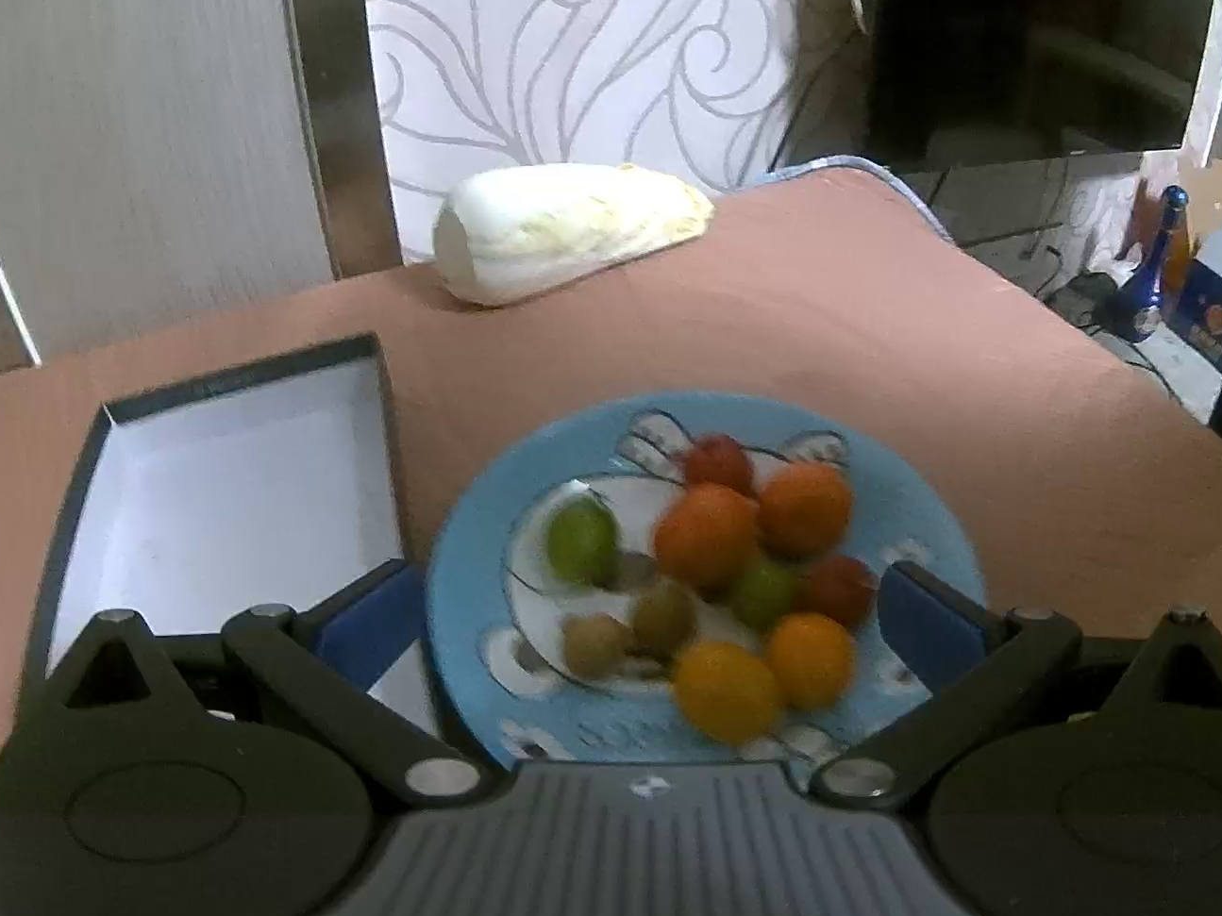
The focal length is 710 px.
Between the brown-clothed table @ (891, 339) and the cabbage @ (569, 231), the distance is eight inches.
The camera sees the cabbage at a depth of seventeen inches.
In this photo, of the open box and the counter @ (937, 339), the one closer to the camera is the open box.
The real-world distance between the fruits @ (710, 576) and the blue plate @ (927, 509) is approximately four inches.
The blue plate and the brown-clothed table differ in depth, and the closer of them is the blue plate.
